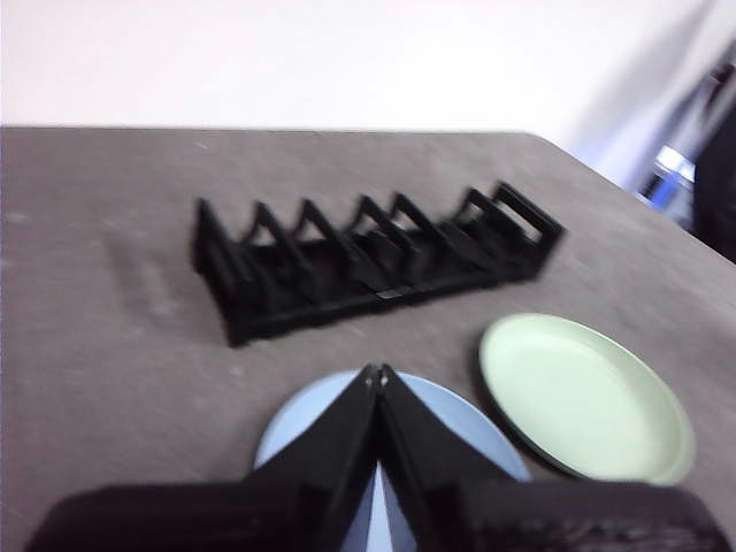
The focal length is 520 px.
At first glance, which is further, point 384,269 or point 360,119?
point 360,119

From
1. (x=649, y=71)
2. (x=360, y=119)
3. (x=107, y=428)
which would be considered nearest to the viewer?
(x=107, y=428)

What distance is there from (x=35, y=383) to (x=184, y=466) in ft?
0.409

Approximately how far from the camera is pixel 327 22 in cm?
75.1

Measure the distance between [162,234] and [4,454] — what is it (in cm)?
26.1

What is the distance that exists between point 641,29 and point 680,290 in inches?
26.90

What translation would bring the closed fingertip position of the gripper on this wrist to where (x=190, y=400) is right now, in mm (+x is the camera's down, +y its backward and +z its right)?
(66, -260, -140)

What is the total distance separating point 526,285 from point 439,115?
0.469 m

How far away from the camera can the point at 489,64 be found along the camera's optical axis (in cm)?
96.8

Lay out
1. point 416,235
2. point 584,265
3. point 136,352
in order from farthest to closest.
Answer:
point 584,265 > point 416,235 > point 136,352

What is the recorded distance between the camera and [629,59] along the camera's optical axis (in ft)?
3.848

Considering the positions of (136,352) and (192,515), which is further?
(136,352)

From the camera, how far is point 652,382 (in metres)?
0.542

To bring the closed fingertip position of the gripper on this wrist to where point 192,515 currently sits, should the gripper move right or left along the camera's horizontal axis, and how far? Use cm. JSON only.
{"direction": "left", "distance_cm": 1.9}

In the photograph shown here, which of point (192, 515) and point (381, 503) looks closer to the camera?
point (192, 515)

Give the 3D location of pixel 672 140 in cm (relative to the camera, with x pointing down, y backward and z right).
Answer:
(-39.8, -153.6, 86.4)

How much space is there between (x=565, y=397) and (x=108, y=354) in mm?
404

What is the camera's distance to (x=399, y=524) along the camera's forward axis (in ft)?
0.321

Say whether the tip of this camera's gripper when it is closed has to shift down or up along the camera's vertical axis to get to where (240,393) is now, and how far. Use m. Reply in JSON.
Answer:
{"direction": "down", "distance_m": 0.065}

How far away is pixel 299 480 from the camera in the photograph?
0.079 metres

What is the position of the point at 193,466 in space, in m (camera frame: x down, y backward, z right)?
(0.128, -0.354, -0.123)

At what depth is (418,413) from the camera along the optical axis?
0.102 m

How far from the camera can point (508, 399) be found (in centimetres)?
48.0

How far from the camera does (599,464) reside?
0.450 meters

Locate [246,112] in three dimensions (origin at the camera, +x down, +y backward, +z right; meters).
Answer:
(-0.245, -0.778, -0.193)

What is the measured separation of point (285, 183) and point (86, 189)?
22.8cm

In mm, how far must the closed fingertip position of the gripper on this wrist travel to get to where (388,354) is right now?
357
